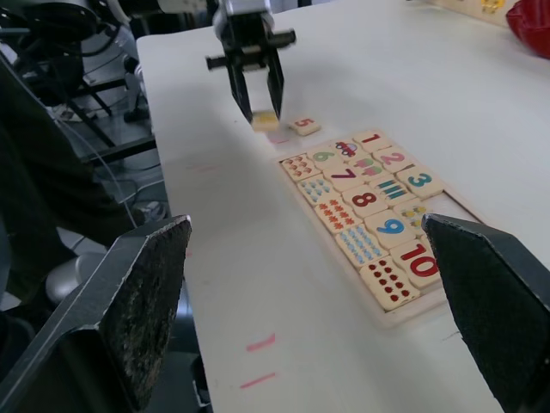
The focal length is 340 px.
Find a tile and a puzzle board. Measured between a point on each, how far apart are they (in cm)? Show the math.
Tile: at (384, 224), depth ≈ 27.0 cm
Puzzle board: at (365, 194), depth ≈ 29.8 cm
Difference across the image ≈ 2.6 cm
Depth difference = 29.8 - 27.0 = 2.8 cm
Total distance = sqrt(difference across the image^2 + depth difference^2) = sqrt(2.6^2 + 2.8^2) = 3.8 cm
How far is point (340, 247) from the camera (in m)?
0.261
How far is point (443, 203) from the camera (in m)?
0.281
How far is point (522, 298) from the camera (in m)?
0.062
